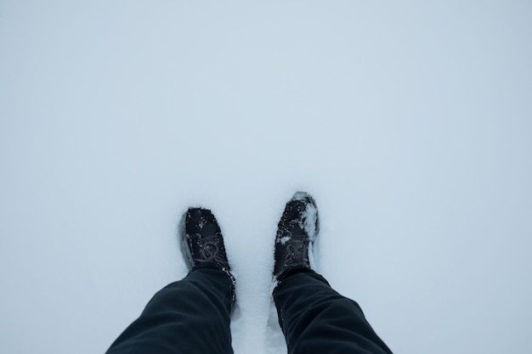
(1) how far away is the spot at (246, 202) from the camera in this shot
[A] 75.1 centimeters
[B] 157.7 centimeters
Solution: [A]
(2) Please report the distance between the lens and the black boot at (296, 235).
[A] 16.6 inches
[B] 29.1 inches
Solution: [B]
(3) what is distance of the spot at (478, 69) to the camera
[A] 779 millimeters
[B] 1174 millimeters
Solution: [A]
